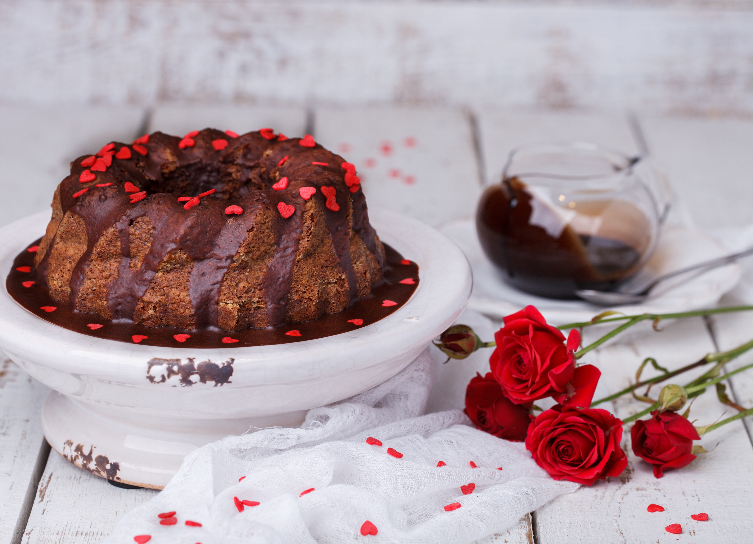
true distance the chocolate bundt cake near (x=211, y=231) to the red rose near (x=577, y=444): 23.7 cm
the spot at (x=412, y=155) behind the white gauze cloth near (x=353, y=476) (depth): 57.7 cm
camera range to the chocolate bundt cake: 69.0 cm
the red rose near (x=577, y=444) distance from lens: 70.6 cm
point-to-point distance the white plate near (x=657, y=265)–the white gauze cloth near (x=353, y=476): 39.9 cm
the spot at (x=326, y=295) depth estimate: 71.9 cm
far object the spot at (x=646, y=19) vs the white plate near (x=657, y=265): The spot at (x=646, y=19)
